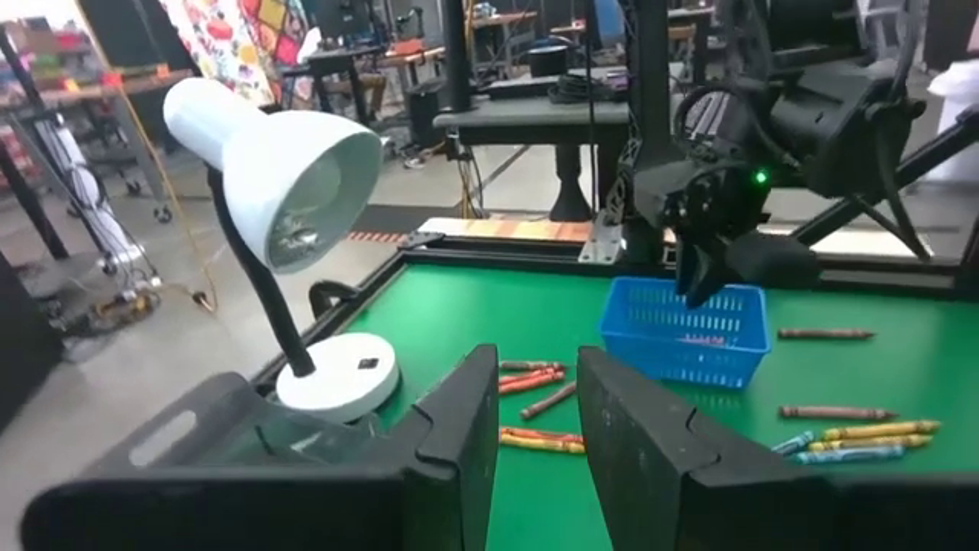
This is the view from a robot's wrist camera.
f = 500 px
what in-plane offset gets the end effector aligned with the yellow crayon at (892, 429) in the wrist cam view
Approximately 314mm right and 195mm down.
How much do the fingers need to go left or right to get in line with the basket at (647, 339)?
About 134mm right.
If the hand keeps moving straight where it points, how far until the fingertips are level with the yellow crayon at (892, 429)?
Approximately 239mm.
Along the gripper's axis, how far is the basket at (647, 339) ahead of the jaws?
Something like 324mm.
